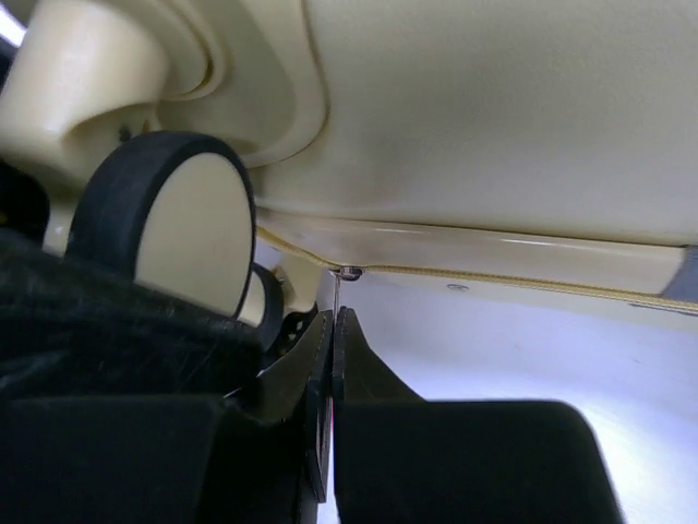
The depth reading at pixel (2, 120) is 10 cm.
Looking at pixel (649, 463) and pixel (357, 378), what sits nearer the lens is pixel (357, 378).
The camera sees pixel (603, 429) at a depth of 22 cm.
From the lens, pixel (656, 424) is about 22 cm away.
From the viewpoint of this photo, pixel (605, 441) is 22 cm away.
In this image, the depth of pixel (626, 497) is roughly 21 cm.
